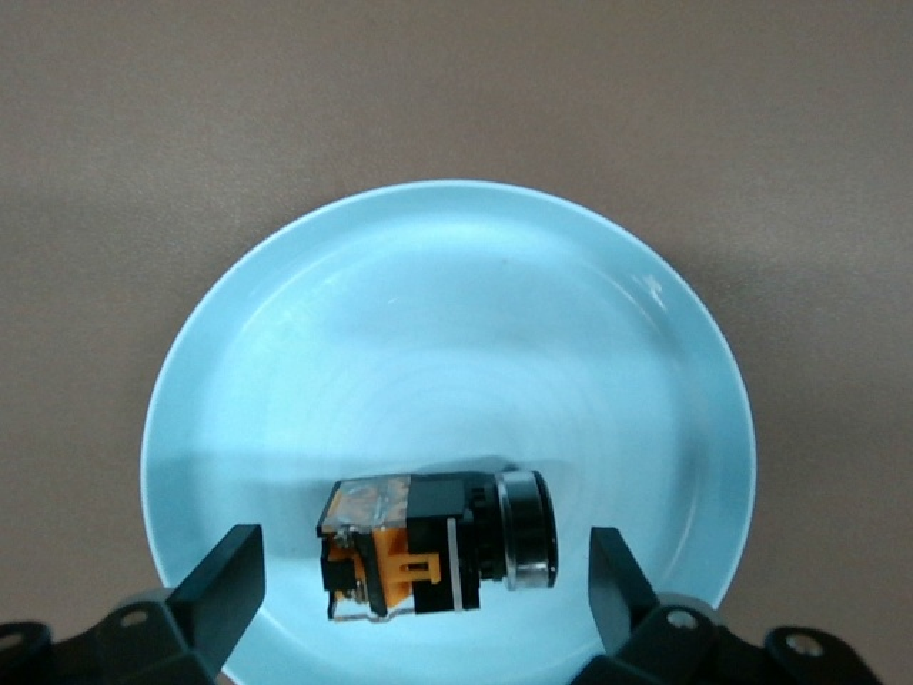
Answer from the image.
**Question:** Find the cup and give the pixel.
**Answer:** no cup in this image

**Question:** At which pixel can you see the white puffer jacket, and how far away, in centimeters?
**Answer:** not in the image

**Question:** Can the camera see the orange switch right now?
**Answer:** yes

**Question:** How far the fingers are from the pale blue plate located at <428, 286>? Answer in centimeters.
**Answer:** ~8.2 cm

